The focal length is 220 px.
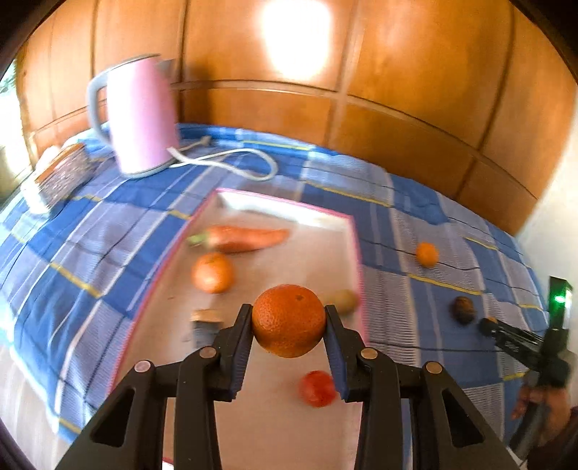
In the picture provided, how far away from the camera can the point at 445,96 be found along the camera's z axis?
0.302m

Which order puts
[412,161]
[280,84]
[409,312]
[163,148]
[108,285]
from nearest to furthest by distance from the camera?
[108,285] < [409,312] < [163,148] < [280,84] < [412,161]

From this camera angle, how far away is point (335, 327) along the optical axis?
94mm

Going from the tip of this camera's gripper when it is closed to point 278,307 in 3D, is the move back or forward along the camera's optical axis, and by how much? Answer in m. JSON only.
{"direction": "back", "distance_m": 0.031}

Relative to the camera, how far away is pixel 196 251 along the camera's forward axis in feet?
0.754

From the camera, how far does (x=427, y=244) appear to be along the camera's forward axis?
28.0 cm

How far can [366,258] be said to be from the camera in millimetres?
279

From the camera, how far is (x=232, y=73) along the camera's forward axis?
36.4 cm

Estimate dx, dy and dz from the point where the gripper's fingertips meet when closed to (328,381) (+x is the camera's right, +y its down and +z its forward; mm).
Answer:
(32, 63, 14)

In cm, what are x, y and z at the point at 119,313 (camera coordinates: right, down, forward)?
(-17.0, 6.3, 17.2)

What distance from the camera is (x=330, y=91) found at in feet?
1.237

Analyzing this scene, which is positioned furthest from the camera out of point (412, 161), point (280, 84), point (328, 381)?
point (412, 161)

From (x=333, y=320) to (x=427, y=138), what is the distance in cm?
51.3

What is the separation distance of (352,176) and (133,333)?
426 mm

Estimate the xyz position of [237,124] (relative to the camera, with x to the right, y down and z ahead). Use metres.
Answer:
(-0.115, -0.298, 0.450)

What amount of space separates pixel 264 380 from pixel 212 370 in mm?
109

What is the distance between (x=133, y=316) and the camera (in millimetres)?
177

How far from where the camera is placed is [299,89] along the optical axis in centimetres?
38.4

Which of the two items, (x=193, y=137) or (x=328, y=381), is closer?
(x=328, y=381)

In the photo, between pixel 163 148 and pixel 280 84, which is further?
pixel 280 84

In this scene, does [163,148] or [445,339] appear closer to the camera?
[445,339]

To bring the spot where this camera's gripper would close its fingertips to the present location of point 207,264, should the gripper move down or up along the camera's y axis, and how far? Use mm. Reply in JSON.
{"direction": "up", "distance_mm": 23}

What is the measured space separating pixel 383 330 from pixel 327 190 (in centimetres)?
25.4

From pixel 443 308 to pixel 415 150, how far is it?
1.233ft

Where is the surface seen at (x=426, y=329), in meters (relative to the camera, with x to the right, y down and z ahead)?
(0.163, 0.091, 0.211)

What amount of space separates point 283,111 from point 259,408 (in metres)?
0.514

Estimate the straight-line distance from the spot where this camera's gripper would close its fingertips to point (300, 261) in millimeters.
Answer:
124
